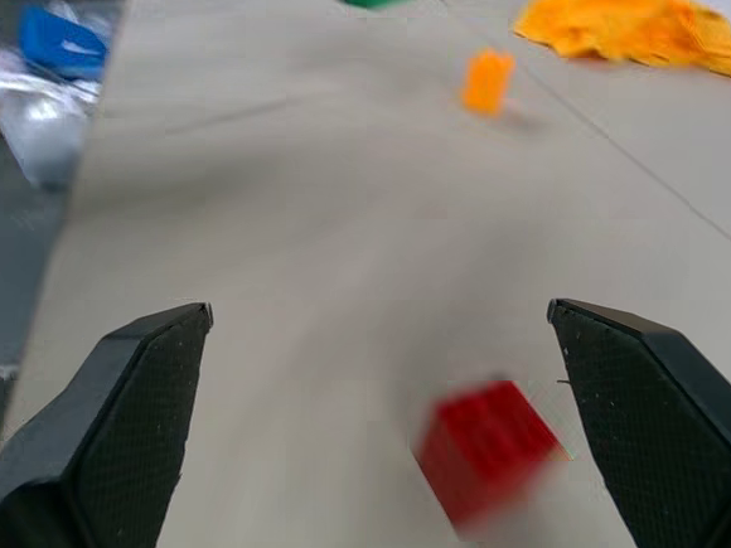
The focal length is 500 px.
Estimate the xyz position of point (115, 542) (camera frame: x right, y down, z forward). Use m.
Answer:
(-0.031, 0.033, 0.060)

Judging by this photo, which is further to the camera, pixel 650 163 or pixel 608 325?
pixel 650 163

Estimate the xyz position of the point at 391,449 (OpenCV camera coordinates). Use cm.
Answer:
(1.0, 6.7, 18.8)

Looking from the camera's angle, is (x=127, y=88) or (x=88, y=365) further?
(x=127, y=88)

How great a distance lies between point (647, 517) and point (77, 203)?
0.306m

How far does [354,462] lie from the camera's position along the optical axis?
18.2 centimetres

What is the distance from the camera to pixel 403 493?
17.5 centimetres

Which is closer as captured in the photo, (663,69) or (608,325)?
(608,325)

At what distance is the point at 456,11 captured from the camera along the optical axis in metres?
0.648

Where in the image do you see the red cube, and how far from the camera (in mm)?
(485, 452), 154 mm

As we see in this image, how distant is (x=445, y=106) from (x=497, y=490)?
0.343 meters

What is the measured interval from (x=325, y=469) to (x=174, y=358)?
0.371 feet

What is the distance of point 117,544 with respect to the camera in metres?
0.061

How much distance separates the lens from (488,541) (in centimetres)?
16.3

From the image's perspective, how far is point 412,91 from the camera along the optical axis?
0.440m

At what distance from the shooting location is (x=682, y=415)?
0.064m

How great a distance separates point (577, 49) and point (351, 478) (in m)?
0.551

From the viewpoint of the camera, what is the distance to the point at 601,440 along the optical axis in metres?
0.084
